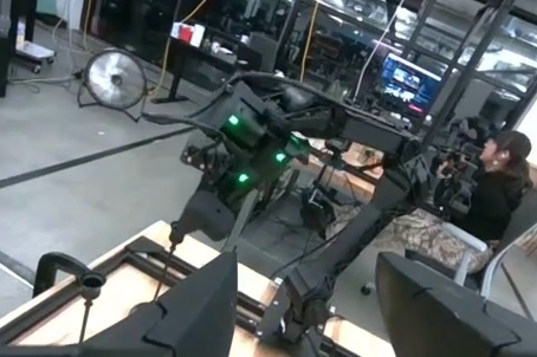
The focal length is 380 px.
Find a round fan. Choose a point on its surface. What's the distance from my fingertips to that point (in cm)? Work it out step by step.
Where the fingertips would meet: pixel (310, 273), depth ≈ 11.0 cm
Round fan: pixel (115, 76), depth ≈ 375.2 cm
Forward = object depth - fingertip depth = 375.2 - 11.0 = 364.2 cm
Right of the fingertips ≈ -157.9 cm
Down from the fingertips ≈ -130.6 cm
Straight-line distance = √(forward² + right² + down²) = √(364.2² + (-157.9)² + (-130.6)²) = 417.9 cm
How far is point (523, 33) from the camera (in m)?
4.106
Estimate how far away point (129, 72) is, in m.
3.775
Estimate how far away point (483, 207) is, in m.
2.090
